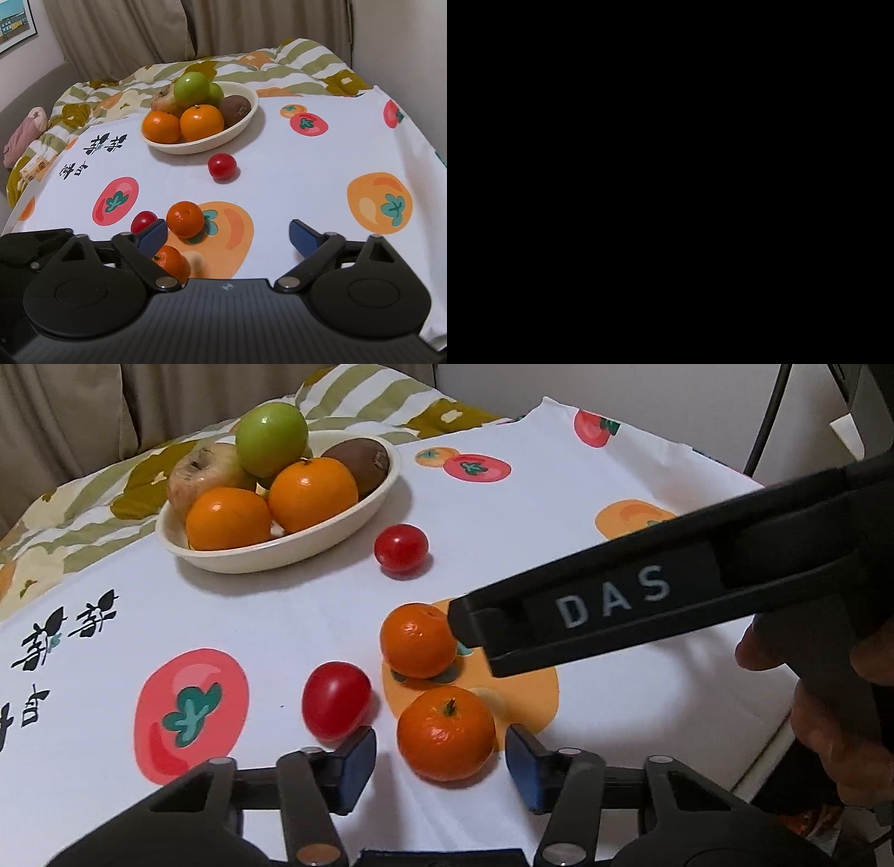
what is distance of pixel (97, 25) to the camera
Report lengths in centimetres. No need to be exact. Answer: About 105cm
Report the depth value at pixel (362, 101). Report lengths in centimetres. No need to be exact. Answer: About 31cm
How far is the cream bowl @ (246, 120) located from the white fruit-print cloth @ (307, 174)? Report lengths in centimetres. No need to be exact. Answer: About 11cm
